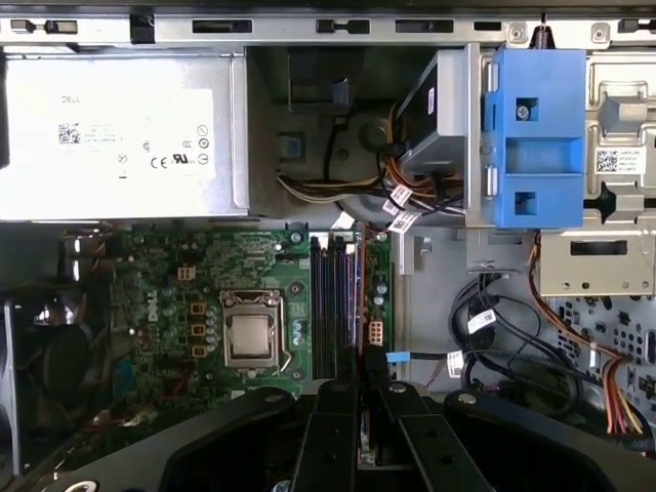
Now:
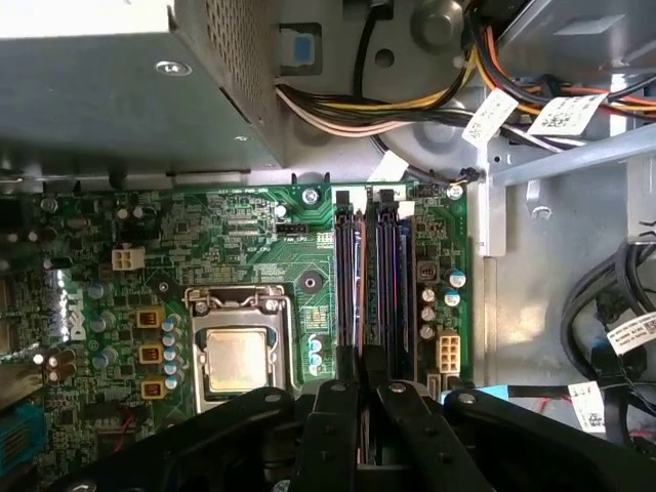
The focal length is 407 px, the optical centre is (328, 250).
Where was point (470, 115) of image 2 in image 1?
[390, 193]
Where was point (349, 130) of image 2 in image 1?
[320, 199]
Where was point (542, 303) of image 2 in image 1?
[436, 303]
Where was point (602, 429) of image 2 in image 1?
[459, 376]
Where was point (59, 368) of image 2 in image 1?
[143, 337]
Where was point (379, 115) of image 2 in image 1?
[338, 191]
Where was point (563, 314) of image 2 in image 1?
[450, 310]
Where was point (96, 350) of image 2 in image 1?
[164, 327]
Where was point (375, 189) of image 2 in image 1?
[334, 234]
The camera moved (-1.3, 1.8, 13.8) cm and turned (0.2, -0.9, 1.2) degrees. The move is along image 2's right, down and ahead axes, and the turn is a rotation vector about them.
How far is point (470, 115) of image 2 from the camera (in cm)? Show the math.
Same point in image 1: (390, 193)
Lens distortion: small
Without the rotation = (390, 193) rotated by (-0.2, 0.9, -1.2) degrees = (395, 193)
Disparity in y = 193 - 115 = 78 px
Pixels from centre = 193 - 250 = -57 px
Depth = (focal length * move down - pixels from centre * move ahead) / disparity = (407 * 1.8 - (-57) * 13.8) / 78 = (732.6 - (-786.6)) / 78 = 1519.2 / 78 = 19.5 cm
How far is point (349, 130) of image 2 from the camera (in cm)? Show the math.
Same point in image 1: (320, 199)
Lens distortion: small
Without the rotation = (320, 199) rotated by (-0.2, 0.9, -1.2) degrees = (325, 201)
Disparity in y = 201 - 130 = 71 px
Pixels from centre = 201 - 250 = -49 px
Depth = (focal length * move down - pixels from centre * move ahead) / disparity = (407 * 1.8 - (-49) * 13.8) / 71 = (732.6 - (-676.2)) / 71 = 1408.8 / 71 = 19.8 cm
